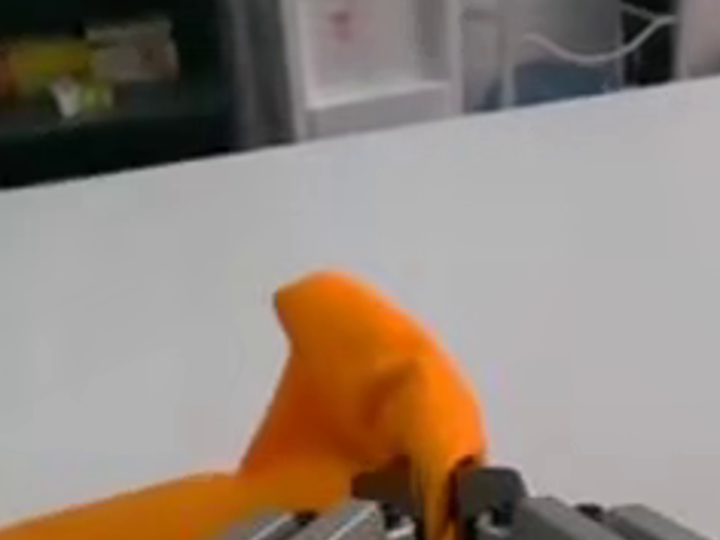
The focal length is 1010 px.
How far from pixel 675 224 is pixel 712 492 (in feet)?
0.647

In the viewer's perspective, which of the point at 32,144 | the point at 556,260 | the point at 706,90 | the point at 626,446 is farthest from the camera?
the point at 32,144

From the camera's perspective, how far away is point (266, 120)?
5.737 feet

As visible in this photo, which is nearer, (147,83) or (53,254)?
(53,254)

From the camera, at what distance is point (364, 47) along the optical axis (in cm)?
160.7

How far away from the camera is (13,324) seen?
18.97 inches

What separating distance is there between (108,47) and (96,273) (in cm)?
130.0

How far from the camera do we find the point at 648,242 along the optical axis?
0.503 meters

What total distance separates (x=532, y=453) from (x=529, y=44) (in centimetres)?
175.3

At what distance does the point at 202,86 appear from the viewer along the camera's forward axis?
5.677 feet

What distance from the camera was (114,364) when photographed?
44.9 cm

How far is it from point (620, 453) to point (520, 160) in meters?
0.257

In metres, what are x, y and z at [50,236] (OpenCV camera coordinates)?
(-0.170, -0.019, 0.556)

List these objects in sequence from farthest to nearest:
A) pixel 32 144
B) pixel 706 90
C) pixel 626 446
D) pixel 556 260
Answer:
pixel 32 144 → pixel 706 90 → pixel 556 260 → pixel 626 446

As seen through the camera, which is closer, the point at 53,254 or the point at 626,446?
the point at 626,446

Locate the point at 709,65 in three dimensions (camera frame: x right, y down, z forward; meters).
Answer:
(0.779, -0.455, 2.198)

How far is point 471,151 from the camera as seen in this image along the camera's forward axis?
613mm

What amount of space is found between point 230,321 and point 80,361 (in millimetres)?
69

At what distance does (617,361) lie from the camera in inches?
16.65

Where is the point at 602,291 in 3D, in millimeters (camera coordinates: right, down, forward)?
(114, 10, 468)

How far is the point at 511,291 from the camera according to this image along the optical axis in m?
0.473

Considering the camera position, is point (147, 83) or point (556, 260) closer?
point (556, 260)

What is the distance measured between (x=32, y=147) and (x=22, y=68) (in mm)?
191
